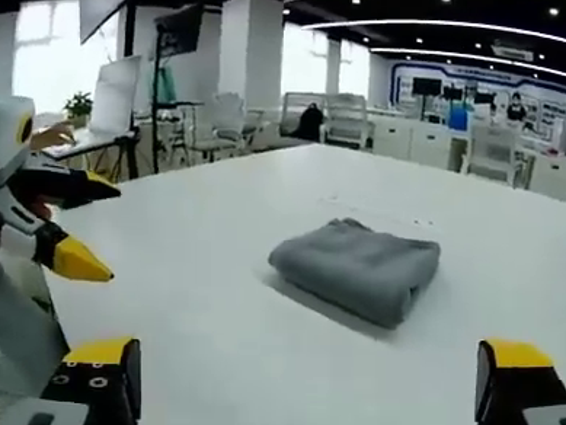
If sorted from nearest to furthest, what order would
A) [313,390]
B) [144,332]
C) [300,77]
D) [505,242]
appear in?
[313,390] < [144,332] < [505,242] < [300,77]

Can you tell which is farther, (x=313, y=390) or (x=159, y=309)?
(x=159, y=309)

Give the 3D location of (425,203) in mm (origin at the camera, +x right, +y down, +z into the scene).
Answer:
(352, -23, 703)

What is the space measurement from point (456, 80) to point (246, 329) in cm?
706.5

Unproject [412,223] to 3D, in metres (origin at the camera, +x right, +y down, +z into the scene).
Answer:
(0.260, 0.023, 0.580)

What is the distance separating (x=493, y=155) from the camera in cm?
224.9

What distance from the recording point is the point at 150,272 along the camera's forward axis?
40.3cm

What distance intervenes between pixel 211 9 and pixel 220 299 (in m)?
5.909

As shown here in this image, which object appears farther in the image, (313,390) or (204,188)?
(204,188)

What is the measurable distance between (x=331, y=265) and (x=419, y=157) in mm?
2828

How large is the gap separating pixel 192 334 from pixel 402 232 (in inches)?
16.14

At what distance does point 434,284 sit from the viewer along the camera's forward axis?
1.262 ft

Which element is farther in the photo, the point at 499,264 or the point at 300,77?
the point at 300,77

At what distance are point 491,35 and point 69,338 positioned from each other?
22.730 feet

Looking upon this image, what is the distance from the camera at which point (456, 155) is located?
2608mm

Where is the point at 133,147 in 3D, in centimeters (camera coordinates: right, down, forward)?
(-54.8, -23.2, 100.7)

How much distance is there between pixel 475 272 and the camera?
0.404 meters

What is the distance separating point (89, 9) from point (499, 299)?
1392 millimetres

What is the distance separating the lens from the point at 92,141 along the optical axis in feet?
2.497

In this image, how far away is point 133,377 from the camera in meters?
0.090

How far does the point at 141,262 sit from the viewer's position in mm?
428

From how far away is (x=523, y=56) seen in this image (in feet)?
13.550

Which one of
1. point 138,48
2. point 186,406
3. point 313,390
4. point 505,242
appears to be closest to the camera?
point 186,406
